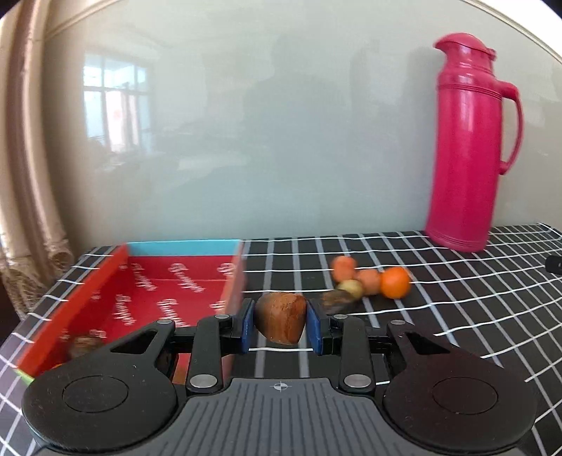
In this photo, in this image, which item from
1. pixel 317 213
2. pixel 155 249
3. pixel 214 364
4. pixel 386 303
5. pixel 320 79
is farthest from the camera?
pixel 317 213

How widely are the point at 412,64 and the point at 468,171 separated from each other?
0.221 m

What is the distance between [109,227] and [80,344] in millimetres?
385

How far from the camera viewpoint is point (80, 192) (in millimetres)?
452

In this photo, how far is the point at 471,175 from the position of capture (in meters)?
0.334

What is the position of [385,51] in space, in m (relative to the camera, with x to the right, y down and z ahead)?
(0.186, -0.339, 0.350)

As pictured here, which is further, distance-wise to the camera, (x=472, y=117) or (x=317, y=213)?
(x=317, y=213)

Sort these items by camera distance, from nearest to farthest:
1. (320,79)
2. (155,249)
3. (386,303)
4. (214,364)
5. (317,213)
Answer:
(214,364)
(386,303)
(155,249)
(320,79)
(317,213)

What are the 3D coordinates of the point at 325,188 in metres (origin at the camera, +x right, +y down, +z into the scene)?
(0.079, -0.094, 0.459)

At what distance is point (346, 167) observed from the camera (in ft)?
1.454

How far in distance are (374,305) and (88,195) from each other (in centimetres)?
58.1

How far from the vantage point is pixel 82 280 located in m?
0.331

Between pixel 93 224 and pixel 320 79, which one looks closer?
pixel 320 79

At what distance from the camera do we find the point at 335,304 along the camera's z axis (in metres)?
0.252

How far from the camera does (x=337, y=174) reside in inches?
17.68

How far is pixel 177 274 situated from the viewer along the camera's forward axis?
334mm

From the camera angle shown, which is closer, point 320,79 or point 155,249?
point 155,249

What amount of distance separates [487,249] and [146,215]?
0.659 m

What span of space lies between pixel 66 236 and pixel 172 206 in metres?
0.284

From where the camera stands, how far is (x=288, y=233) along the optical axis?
49.2cm

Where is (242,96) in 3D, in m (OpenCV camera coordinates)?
(-0.064, -0.245, 0.393)

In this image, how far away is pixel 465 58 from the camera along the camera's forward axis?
26.5 centimetres

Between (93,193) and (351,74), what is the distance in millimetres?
559
